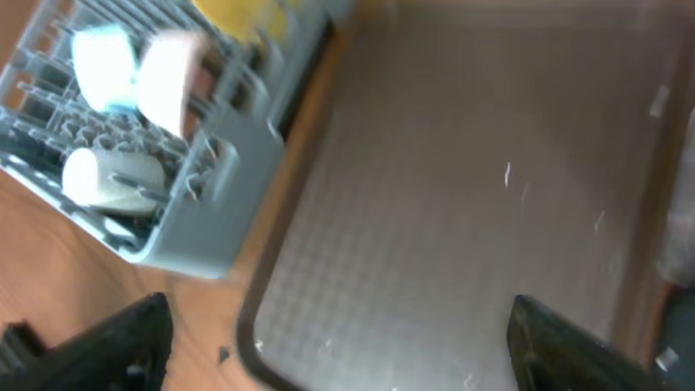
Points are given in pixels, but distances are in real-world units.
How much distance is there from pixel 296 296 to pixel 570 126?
27.6cm

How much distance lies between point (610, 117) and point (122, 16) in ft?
2.342

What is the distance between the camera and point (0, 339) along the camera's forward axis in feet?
1.754

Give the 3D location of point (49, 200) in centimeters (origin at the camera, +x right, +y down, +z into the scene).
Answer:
(-33.4, 0.6, 42.7)

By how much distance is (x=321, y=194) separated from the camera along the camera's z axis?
1.289 ft

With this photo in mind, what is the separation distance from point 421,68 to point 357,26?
0.332ft

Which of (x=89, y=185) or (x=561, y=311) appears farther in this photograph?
(x=89, y=185)

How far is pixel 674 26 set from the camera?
0.298m

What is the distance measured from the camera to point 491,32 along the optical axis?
0.362m

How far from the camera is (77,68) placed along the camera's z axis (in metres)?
0.498

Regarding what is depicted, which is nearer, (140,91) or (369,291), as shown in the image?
(369,291)

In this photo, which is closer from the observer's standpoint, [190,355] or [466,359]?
[466,359]

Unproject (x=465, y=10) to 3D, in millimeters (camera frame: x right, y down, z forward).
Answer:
(114, -179, 380)

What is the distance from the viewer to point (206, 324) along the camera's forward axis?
41.5cm

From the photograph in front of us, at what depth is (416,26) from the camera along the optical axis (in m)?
0.399

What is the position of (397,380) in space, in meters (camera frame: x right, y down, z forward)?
(0.039, 0.146, 0.317)

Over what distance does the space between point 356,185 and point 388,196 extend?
36mm

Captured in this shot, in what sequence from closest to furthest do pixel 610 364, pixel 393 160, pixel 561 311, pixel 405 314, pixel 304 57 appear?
pixel 610 364
pixel 561 311
pixel 405 314
pixel 393 160
pixel 304 57

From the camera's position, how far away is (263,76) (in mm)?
390

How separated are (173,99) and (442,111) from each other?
10.08 inches

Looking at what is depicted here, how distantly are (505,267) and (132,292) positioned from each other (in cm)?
42.5

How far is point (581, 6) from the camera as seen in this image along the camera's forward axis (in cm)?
33.2

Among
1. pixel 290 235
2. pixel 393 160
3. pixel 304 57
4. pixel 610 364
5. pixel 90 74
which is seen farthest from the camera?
pixel 90 74
